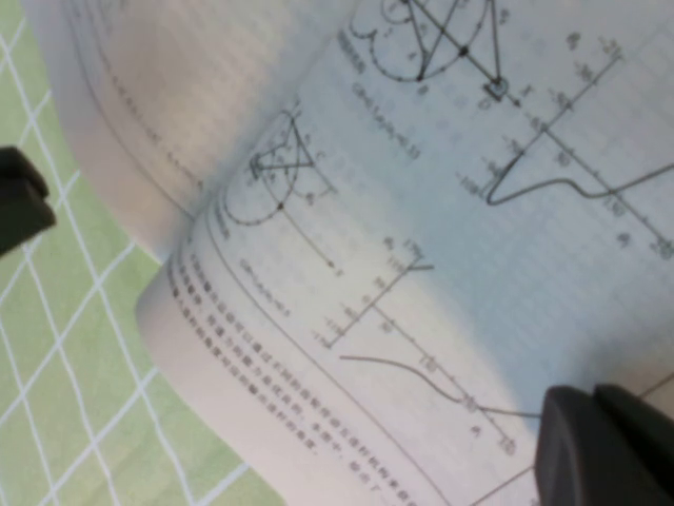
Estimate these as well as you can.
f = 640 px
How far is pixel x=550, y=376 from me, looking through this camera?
About 118 mm.
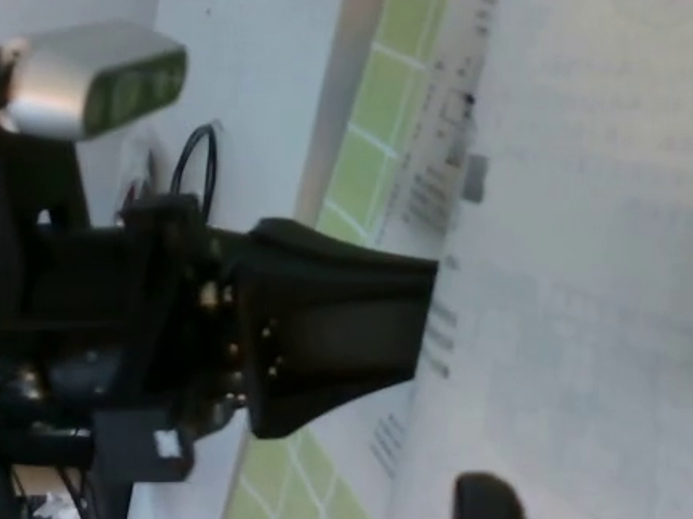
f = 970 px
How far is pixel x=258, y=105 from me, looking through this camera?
About 664 mm.
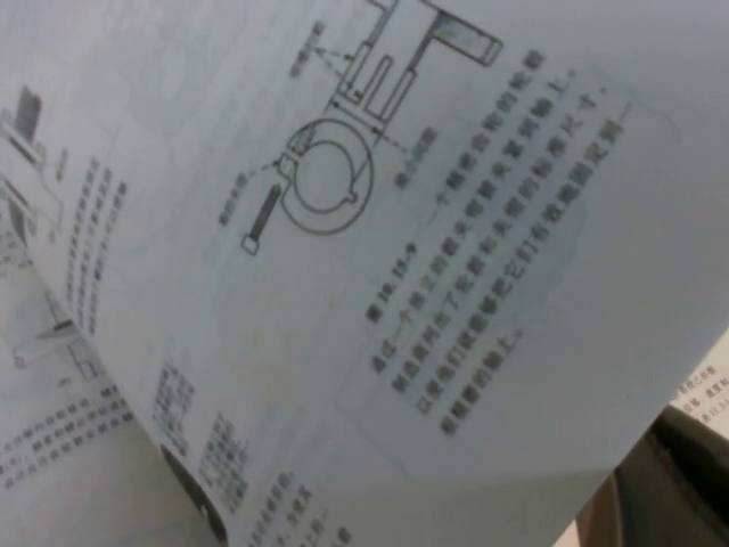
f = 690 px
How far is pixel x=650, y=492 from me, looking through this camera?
About 83 mm.
